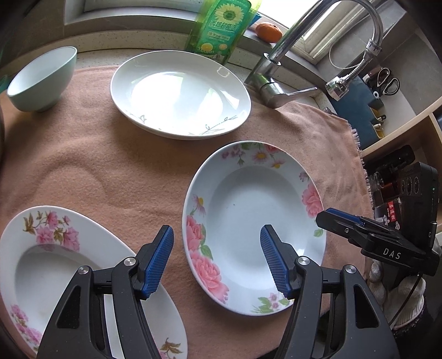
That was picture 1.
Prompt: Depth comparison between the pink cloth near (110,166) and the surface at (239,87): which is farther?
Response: the surface at (239,87)

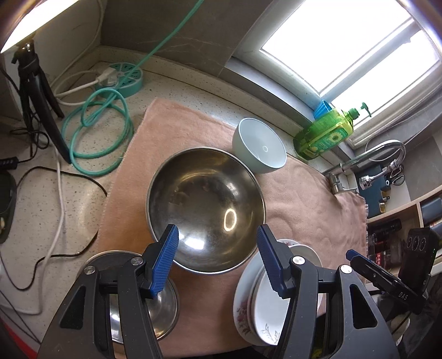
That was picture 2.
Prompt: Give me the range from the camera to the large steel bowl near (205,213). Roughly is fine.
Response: around 207 mm

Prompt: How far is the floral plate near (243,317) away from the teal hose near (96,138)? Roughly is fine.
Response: around 380 mm

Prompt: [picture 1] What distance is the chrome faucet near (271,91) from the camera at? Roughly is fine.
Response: around 240 mm

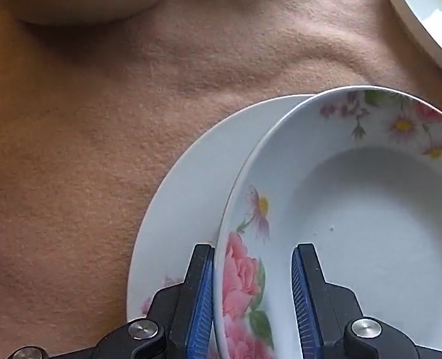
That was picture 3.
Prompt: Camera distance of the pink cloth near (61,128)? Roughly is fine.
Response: around 173 mm

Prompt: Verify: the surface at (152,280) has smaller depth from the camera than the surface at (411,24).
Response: yes

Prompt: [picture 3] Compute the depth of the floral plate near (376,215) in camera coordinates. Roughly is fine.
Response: around 172 mm

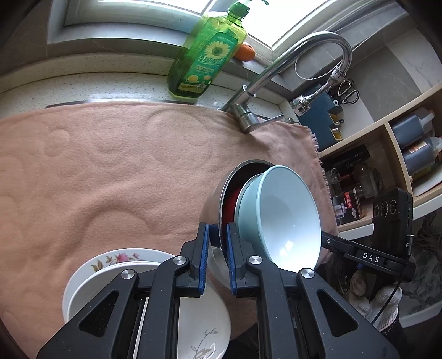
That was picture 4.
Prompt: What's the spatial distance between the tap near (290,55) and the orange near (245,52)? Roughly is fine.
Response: around 216 mm

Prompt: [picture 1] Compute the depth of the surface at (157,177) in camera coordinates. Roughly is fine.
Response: around 155 mm

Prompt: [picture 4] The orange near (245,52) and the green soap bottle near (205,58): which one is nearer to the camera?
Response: the green soap bottle

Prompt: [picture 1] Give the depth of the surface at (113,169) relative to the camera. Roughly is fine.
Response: around 139 mm

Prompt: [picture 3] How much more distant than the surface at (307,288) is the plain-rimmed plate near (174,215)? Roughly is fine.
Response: around 53 mm

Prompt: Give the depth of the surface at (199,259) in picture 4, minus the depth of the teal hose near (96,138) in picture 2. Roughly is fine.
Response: -161 mm

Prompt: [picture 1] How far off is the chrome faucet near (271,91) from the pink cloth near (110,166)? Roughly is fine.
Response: around 256 mm

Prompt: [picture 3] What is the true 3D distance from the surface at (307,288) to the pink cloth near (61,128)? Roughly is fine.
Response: around 135 mm

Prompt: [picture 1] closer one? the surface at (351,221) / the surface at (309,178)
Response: the surface at (351,221)

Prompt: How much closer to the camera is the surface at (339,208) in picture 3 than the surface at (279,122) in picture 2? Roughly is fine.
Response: 328 mm

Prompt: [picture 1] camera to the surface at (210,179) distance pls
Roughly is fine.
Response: around 151 mm

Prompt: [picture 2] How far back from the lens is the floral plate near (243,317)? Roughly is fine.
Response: around 188 mm

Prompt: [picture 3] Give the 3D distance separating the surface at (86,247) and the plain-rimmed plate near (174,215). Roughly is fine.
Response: around 46 mm

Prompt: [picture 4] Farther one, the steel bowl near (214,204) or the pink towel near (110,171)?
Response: the pink towel

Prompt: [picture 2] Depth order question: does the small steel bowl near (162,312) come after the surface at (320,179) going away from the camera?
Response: no

